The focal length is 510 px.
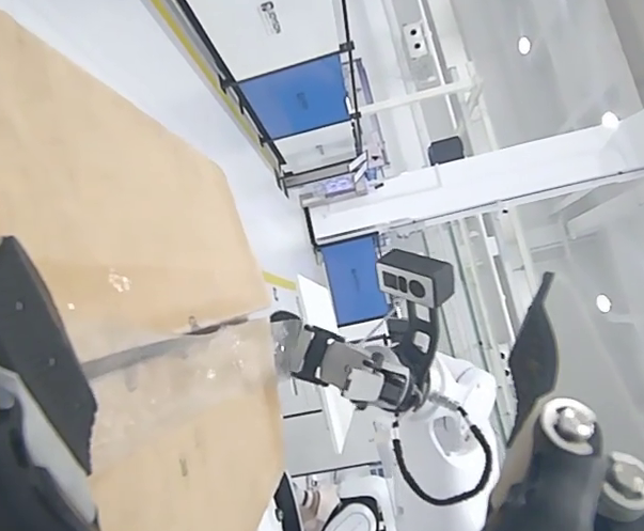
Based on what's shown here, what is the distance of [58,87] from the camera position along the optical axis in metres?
0.18

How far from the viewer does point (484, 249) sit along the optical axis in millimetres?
7995

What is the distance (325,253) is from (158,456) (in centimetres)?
763.5

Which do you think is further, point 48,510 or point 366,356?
point 366,356

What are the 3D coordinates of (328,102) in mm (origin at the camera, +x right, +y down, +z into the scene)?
(69, -1646, 5110)

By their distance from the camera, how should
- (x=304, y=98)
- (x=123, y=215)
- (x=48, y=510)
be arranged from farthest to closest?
(x=304, y=98) > (x=123, y=215) > (x=48, y=510)

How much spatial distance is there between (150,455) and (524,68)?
8453mm

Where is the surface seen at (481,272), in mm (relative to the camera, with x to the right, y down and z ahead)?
(2452, 114, 8082)

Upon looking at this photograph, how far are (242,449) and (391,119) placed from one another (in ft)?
24.07

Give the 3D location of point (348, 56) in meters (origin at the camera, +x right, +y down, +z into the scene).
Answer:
(0.229, -1.780, 4.305)

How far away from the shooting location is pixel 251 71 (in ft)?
13.87

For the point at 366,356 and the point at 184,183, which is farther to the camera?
the point at 366,356

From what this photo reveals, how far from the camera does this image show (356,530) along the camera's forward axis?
182.7cm

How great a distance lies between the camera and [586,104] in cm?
701.1

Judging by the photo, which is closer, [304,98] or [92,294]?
[92,294]

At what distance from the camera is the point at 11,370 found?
80 mm

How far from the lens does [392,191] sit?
7.07m

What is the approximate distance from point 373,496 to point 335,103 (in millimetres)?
4055

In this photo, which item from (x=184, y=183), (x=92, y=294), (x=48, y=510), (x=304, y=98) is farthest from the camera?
(x=304, y=98)

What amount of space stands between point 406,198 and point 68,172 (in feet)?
22.96

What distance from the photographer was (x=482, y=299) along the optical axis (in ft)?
26.11

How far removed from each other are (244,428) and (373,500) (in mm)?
1832

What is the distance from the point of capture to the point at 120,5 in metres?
2.46
